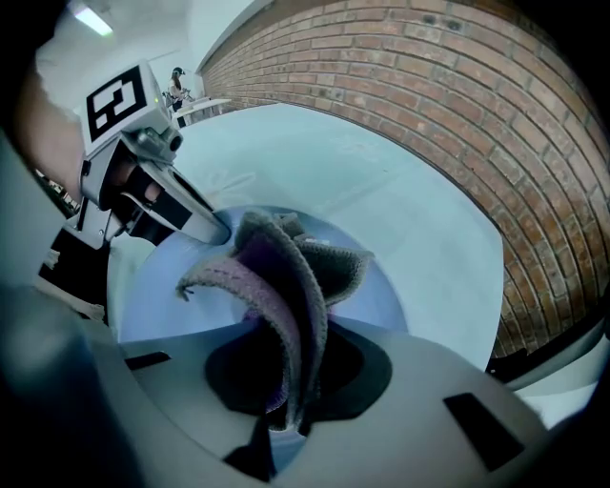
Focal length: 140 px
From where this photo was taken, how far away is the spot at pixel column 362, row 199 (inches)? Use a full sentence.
The camera sees the spot at pixel column 362, row 199 at a depth of 8.1 inches.
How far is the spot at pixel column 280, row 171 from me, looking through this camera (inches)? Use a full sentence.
The distance from the camera to the spot at pixel column 280, row 171 is 9.3 inches.
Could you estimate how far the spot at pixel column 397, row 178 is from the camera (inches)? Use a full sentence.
Seen from the camera, the spot at pixel column 397, row 178 lies at a depth of 9.8 inches.
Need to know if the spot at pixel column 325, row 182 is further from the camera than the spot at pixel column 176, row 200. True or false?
True
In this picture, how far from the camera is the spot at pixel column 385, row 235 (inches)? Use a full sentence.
The spot at pixel column 385, row 235 is at a depth of 6.7 inches.
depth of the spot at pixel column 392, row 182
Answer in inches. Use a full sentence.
From the viewpoint of this photo, the spot at pixel column 392, row 182 is 9.4 inches away.
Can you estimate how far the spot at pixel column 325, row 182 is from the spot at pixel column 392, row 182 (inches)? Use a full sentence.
As the crow flies, the spot at pixel column 392, row 182 to the spot at pixel column 325, row 182 is 5.3 inches.
